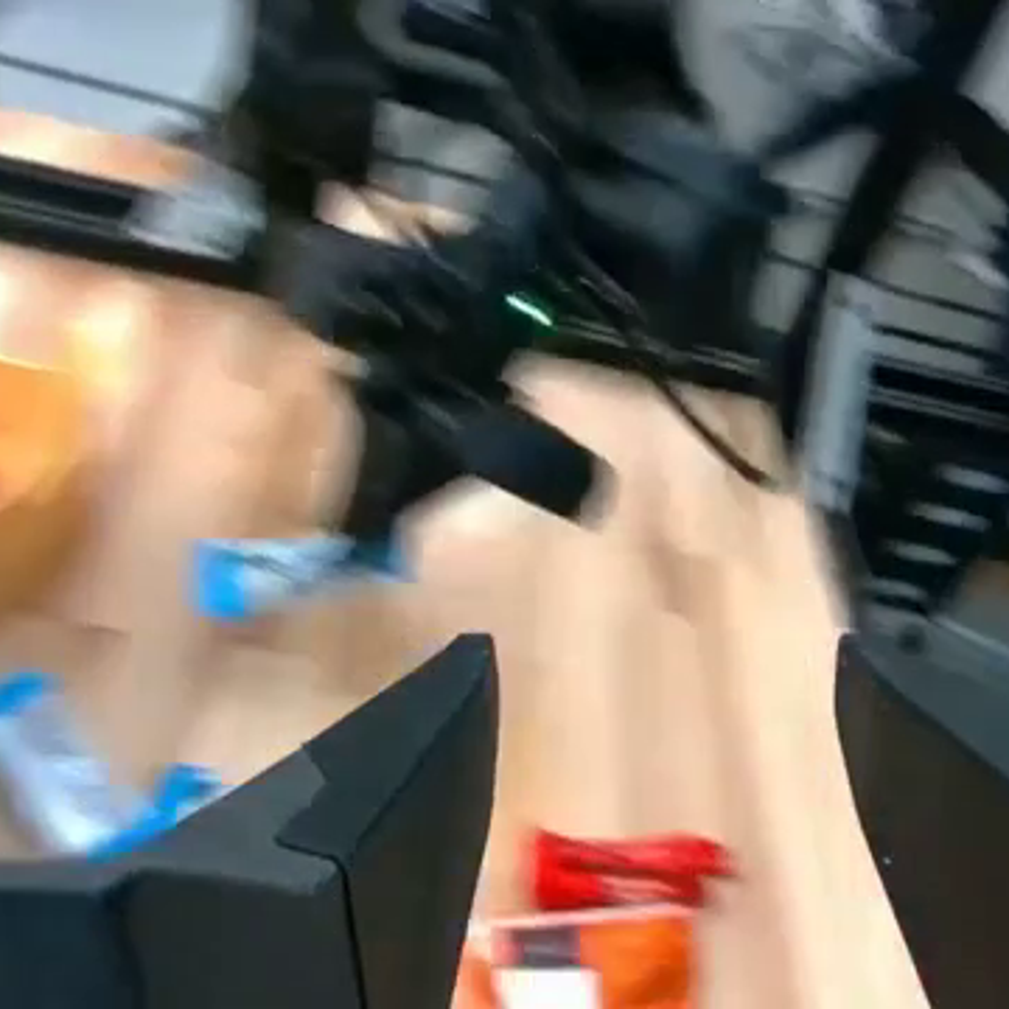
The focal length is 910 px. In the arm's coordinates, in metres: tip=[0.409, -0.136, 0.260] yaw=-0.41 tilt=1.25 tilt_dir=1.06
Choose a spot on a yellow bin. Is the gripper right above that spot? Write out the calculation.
Yellow bin: at (4, 407)
Going straight down, the gripper lands: below the picture
Gap right in the picture ~ -0.232 m
Gap up in the picture ~ 0.287 m
Picture right, in the arm's axes = (cos(yaw), sin(yaw)) = (cos(-0.41), sin(-0.41)) = (0.917, -0.399)
Picture up, in the arm's axes = (-sin(yaw), cos(yaw)) = (0.399, 0.917)
Move = gap right * picture right + gap up * picture up = -0.232 * (0.917, -0.399) + 0.287 * (0.399, 0.917) = (-0.098, 0.356) m
Target = tip + move = (0.409, -0.136) + (-0.098, 0.356) = (0.311, 0.220) m
Length of the move = sqrt((-0.098)**2 + 0.356**2) = 0.369 m
Lined up (within 0.02 m)? 0.369 >= 0.02, so no
